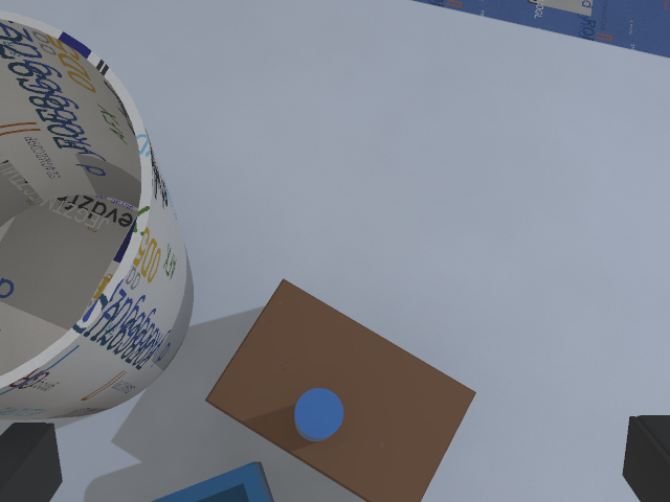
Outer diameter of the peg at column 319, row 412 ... 1.1cm
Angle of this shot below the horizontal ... 72°
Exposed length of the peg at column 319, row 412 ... 2.6cm
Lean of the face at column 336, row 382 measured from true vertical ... 90°
